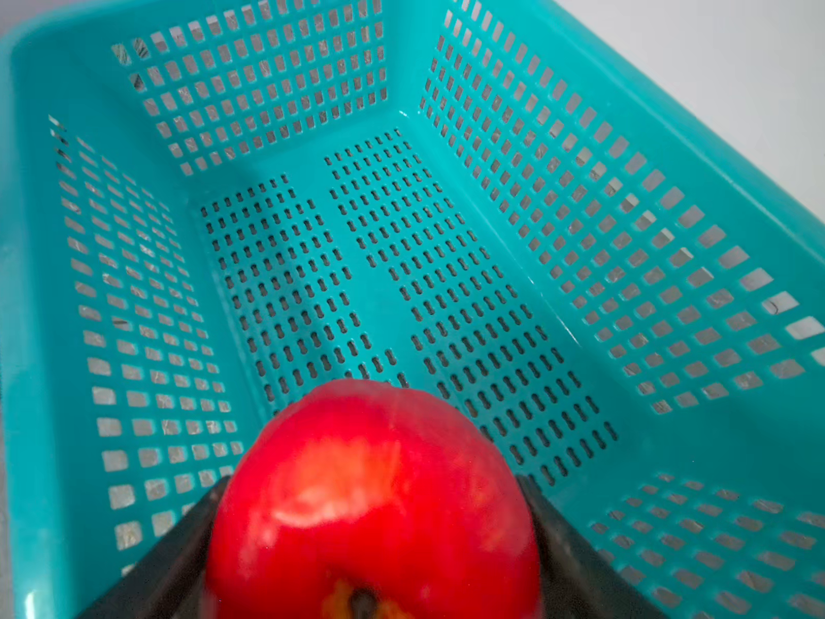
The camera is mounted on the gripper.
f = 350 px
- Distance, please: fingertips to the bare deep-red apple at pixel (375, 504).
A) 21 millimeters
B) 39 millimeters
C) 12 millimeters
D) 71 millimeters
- B)
